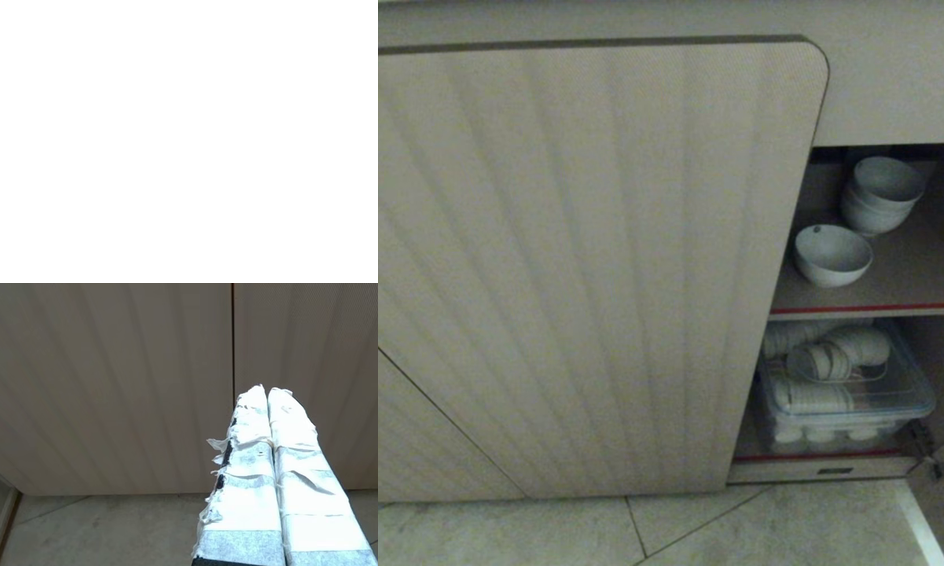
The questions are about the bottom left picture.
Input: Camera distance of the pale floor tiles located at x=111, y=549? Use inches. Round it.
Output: Its depth is about 30 inches.
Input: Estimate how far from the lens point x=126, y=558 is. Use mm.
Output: Somewhere near 756 millimeters.
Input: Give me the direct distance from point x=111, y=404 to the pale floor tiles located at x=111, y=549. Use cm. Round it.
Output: roughly 39 centimeters
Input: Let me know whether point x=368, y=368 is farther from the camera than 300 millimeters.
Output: yes
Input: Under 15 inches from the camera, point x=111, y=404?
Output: no
